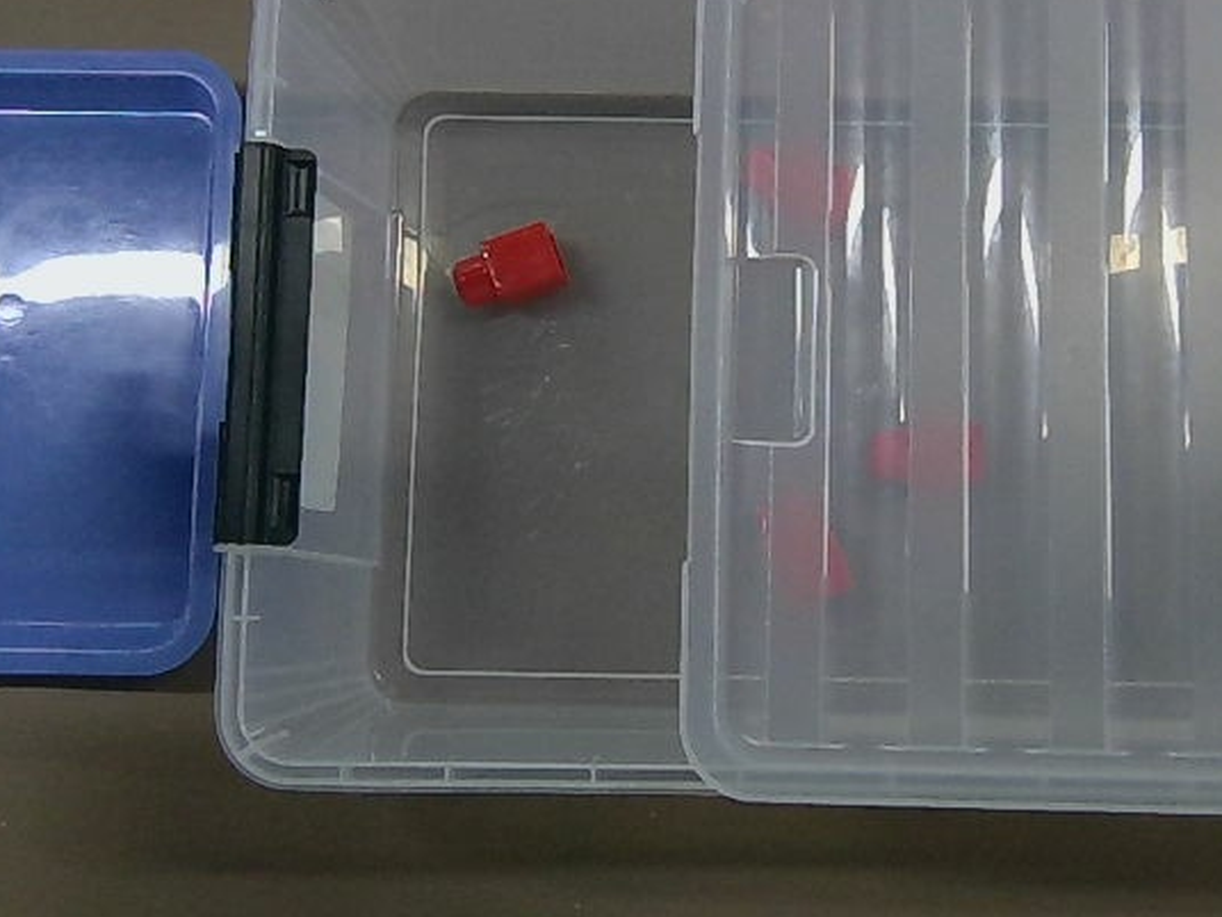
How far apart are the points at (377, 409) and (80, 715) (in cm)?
22.6
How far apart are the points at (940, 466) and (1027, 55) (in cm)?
18.6
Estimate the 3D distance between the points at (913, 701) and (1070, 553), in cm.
9.4
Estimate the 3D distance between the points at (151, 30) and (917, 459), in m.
0.511
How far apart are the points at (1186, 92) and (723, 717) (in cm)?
34.2
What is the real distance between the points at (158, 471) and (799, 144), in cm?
40.3
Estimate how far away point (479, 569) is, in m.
0.844
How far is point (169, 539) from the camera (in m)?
0.841
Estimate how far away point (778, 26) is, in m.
0.703
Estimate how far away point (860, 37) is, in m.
0.692
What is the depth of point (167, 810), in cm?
83.7
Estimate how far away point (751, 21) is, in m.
0.703
